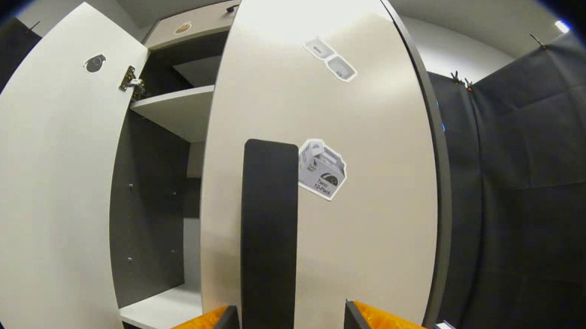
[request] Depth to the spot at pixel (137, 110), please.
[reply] Roughly 390mm.
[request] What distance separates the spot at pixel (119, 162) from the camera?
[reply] Close to 345mm.
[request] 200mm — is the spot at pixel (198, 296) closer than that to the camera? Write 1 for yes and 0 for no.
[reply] 0
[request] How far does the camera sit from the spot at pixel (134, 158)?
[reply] It's 386mm away.
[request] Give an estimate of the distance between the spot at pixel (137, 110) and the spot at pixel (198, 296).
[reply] ~471mm
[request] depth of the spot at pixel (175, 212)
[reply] 511mm or so.
